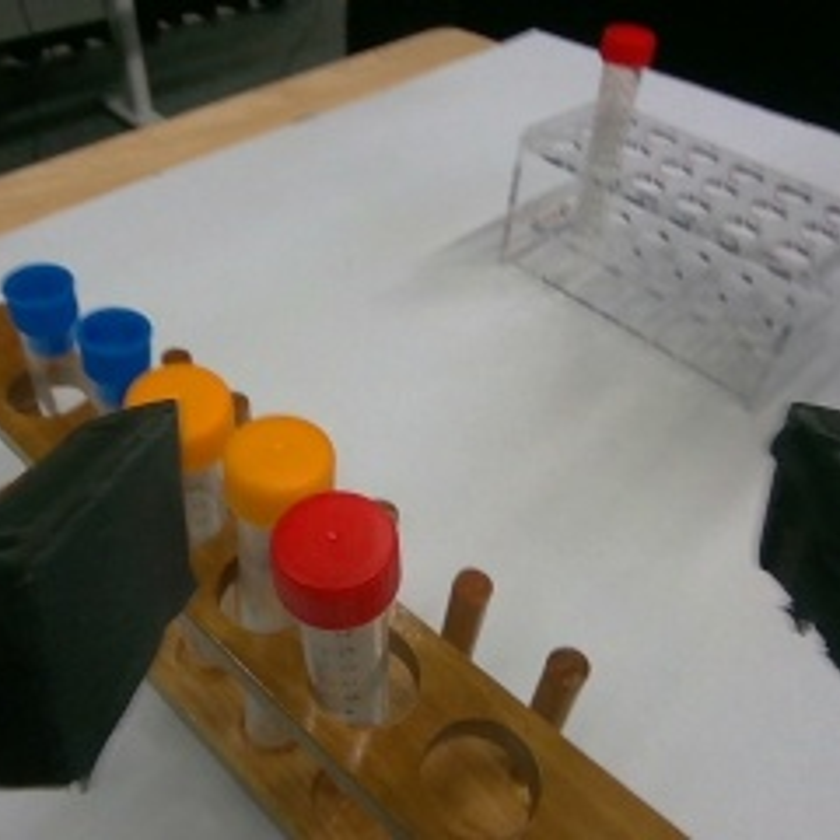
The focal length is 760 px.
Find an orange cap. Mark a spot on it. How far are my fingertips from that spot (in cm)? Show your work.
Where the fingertips would meet: at (470, 471), depth: about 11.4 cm
Orange cap: at (278, 449), depth: about 14.2 cm
Ahead = object depth - fingertip depth = 14.2 - 11.4 = 2.8 cm
Right of the fingertips: about -3.3 cm
Down from the fingertips: about -0.2 cm
Distance = sqrt(ahead^2 + right^2 + down^2) = sqrt(2.8^2 + (-3.3)^2 + (-0.2)^2) = 4.3 cm
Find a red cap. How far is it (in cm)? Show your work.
Pixel: (337, 547)
Opposite edges: (336, 491), (336, 628)
Size in pixels = 628 - 491 = 137 px
True size: about 2.3 cm
Depth = focal length * true size / size in pixels = 760 * 2.3 / 137 = 12.8 cm
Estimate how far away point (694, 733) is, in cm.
23.7
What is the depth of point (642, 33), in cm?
31.8
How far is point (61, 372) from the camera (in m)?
0.196
